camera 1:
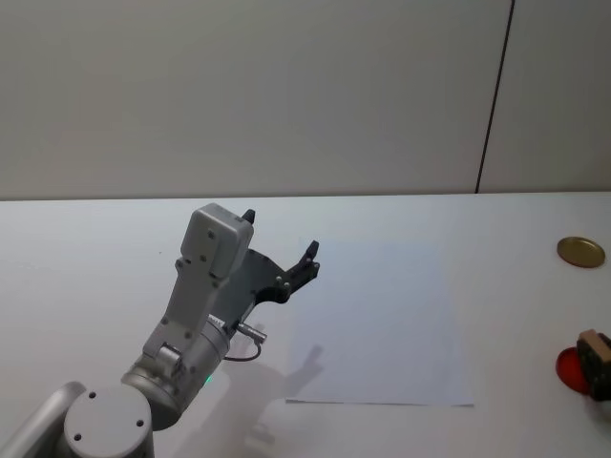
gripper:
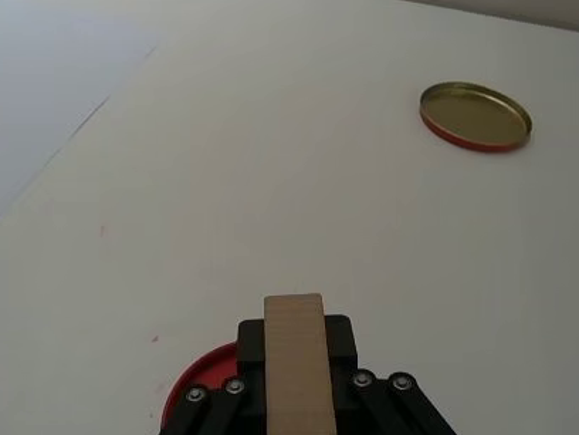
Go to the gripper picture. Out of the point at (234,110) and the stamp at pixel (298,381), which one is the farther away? point at (234,110)
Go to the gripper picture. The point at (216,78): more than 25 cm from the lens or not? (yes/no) Yes.
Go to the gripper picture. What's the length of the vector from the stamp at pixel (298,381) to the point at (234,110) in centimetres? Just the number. 20.7
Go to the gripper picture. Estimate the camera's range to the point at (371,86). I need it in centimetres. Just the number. 35.7
